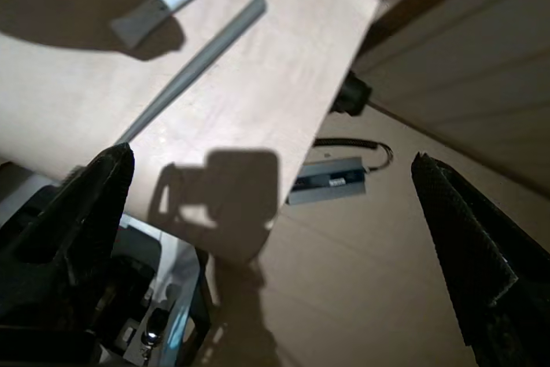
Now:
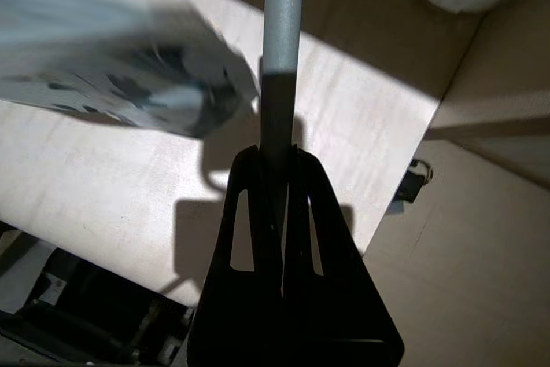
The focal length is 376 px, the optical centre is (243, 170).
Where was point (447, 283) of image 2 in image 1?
[409, 263]
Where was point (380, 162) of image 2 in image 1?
[323, 54]
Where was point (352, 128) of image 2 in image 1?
[295, 20]
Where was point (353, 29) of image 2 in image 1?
out of view
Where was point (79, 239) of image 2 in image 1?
[10, 130]
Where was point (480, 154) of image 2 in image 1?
[438, 136]
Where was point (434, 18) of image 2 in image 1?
out of view
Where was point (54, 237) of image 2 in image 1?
out of view
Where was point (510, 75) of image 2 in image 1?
out of view
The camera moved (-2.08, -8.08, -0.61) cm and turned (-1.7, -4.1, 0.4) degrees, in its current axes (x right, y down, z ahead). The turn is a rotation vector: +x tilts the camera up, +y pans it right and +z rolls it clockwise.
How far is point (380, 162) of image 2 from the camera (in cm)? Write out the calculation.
Same point in image 1: (323, 54)
Lens distortion: small
Without the rotation = (323, 54) rotated by (1.7, 4.1, -0.4) degrees = (352, 39)
Disparity in y = 39 - 162 = -123 px
Pixels from centre = 39 - 170 = -131 px
Depth = (focal length * move down - pixels from centre * move ahead) / disparity = (376 * (-8.08) - (-131) * (-0.61)) / (-123) = (-3038.08 - 79.91) / (-123) = -3117.99 / (-123) = 25.3 cm
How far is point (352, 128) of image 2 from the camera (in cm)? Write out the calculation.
Same point in image 1: (295, 20)
Lens distortion: small
Without the rotation = (295, 20) rotated by (1.7, 4.1, -0.4) degrees = (322, 4)
Disparity in y = 4 - 128 = -124 px
Pixels from centre = 4 - 170 = -166 px
Depth = (focal length * move down - pixels from centre * move ahead) / disparity = (376 * (-8.08) - (-166) * (-0.61)) / (-124) = (-3038.08 - 101.26) / (-124) = -3139.34 / (-124) = 25.3 cm
